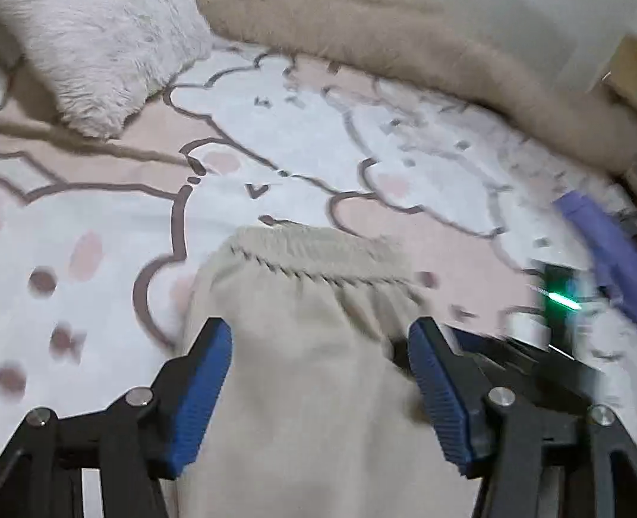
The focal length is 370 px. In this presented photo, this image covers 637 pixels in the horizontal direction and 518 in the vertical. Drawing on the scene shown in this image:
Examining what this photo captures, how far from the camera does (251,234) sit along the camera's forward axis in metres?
0.310

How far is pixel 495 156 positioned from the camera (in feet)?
2.407

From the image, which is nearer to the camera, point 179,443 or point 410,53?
point 179,443

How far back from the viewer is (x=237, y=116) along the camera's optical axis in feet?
1.508

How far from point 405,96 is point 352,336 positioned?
2.171ft

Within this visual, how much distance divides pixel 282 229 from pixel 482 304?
25.2 cm

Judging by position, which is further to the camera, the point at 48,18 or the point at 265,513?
the point at 48,18

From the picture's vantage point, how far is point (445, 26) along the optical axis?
0.710 m

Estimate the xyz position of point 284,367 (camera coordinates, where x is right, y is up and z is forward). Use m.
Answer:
(-0.024, -0.077, 0.249)

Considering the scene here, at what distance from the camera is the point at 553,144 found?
0.936 m

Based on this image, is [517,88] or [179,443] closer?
[179,443]

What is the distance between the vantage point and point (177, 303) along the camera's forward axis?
0.269m

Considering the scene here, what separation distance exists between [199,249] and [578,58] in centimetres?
156.2

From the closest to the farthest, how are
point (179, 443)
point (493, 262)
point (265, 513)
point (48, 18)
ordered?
1. point (179, 443)
2. point (265, 513)
3. point (48, 18)
4. point (493, 262)

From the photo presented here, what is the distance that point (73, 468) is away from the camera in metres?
0.060

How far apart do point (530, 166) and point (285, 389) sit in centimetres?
86.7

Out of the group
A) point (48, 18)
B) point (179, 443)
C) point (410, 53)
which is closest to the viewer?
point (179, 443)

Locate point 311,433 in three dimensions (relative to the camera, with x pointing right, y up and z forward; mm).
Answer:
(-5, -122, 234)

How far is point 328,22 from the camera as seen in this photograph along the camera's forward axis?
0.637 meters

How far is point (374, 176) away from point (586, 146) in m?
1.006

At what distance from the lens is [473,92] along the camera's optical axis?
32.42 inches

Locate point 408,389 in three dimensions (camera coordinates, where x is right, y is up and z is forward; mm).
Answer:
(72, -106, 276)

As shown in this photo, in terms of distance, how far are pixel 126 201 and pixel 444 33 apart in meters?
0.780
